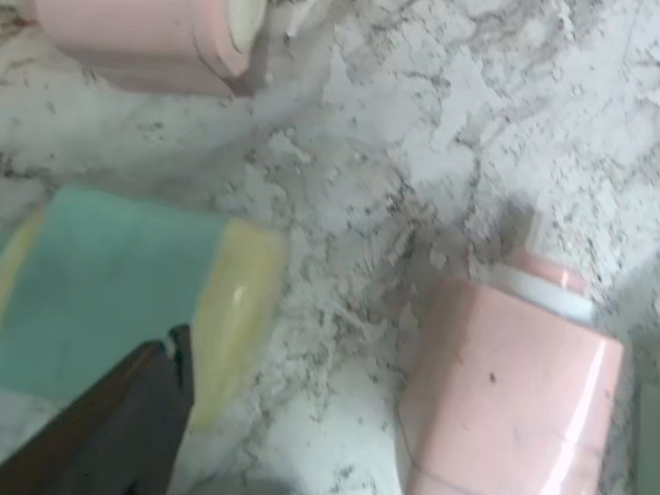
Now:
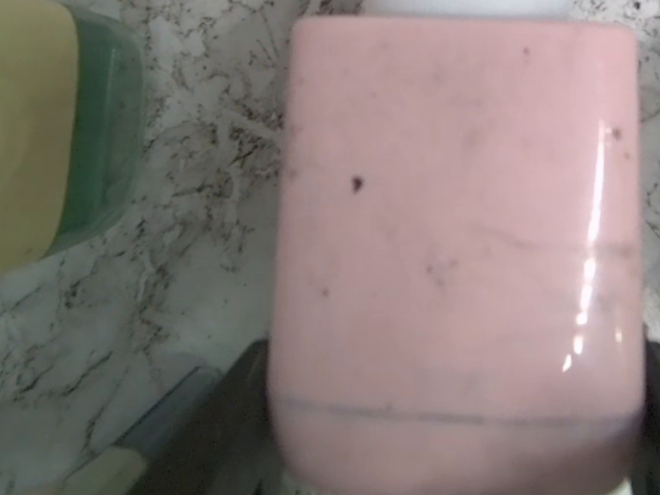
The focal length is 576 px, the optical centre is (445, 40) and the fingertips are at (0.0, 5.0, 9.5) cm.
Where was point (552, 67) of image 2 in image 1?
[585, 351]
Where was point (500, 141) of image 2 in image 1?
[558, 379]
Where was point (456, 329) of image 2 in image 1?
[519, 466]
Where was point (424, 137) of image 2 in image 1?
[526, 365]
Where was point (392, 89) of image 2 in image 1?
[517, 337]
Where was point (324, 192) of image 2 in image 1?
[475, 377]
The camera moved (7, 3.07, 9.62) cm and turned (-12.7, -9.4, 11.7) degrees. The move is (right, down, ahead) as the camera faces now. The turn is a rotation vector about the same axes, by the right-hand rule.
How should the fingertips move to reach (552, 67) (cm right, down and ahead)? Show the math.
In image 1: (585, 351)
Lens distortion: small
With the camera's turn undone = (585, 351) rotated by (12.7, 9.4, -11.7) degrees = (721, 173)
Parallax in x = 721 − 552 = 169 px
Pixels from centre = 721 − 445 = 276 px
Depth = (focal length × move right − pixels from centre × move ahead) / parallax = (576 × 7 − 276 × 9.62) / 169 = (4032 − 2655.12) / 169 = 1376.88 / 169 = 8.1 cm
Right of the camera = (x − centre x) × depth / focal length = (552 − 445) × 8.1 / 576 = 1.5 cm
Down from the camera = (y − centre y) × depth / focal length = (67 − 40) × 8.1 / 576 = 0.4 cm
From the fingertips = (right, down, depth) − fingertips = (1.5, 0.4, 8.1) − (0.0, 5.0, 9.5) = (1.5, -4.6, -1.4) cm
Would closing now pinch that exact spot? no
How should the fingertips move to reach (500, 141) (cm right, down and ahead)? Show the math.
In image 1: (558, 379)
Lens distortion: small
With the camera's turn undone = (558, 379) rotated by (12.7, 9.4, -11.7) degrees = (697, 201)
Parallax in x = 697 − 500 = 197 px
Pixels from centre = 697 − 445 = 252 px
Depth = (focal length × move right − pixels from centre × move ahead) / parallax = (576 × 7 − 252 × 9.62) / 197 = (4032 − 2424.24) / 197 = 1607.76 / 197 = 8.2 cm
Right of the camera = (x − centre x) × depth / focal length = (500 − 445) × 8.2 / 576 = 0.8 cm
Down from the camera = (y − centre y) × depth / focal length = (141 − 40) × 8.2 / 576 = 1.4 cm
From the fingertips = (right, down, depth) − fingertips = (0.8, 1.4, 8.2) − (0.0, 5.0, 9.5) = (0.8, -3.6, -1.3) cm
Would closing now pinch that exact spot? no
